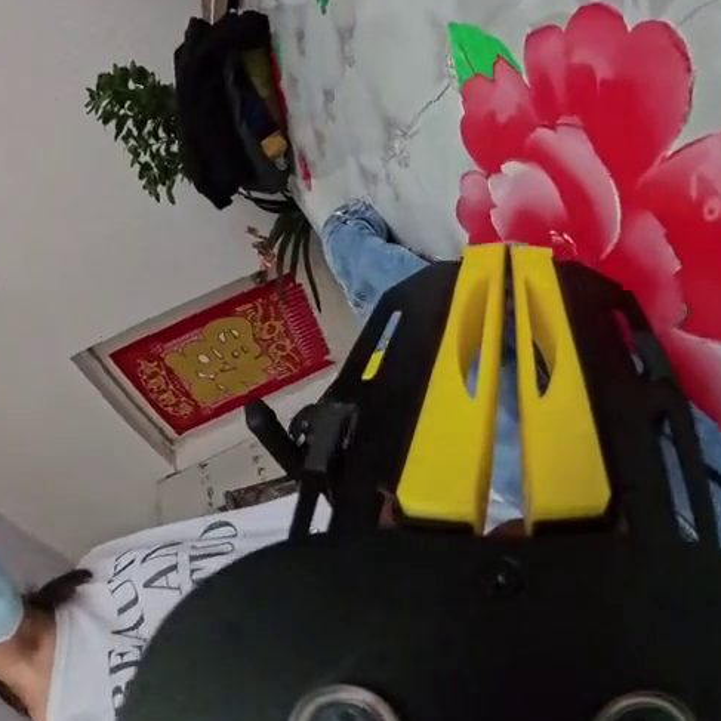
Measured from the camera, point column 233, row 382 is 2.91 metres away.
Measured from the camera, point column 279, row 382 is 3.06 metres away.
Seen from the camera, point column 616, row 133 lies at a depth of 0.12 metres.
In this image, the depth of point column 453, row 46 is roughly 0.19 metres.
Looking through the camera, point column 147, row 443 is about 2.75 metres away.
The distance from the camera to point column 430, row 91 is 0.24 metres.
